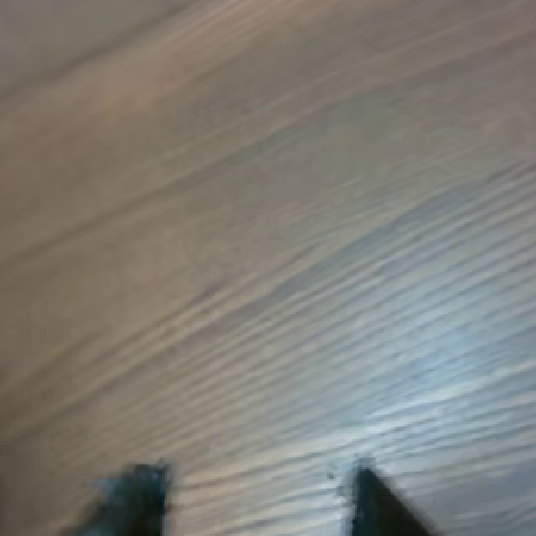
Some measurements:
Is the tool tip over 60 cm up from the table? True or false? false
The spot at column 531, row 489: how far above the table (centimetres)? 0.0 cm
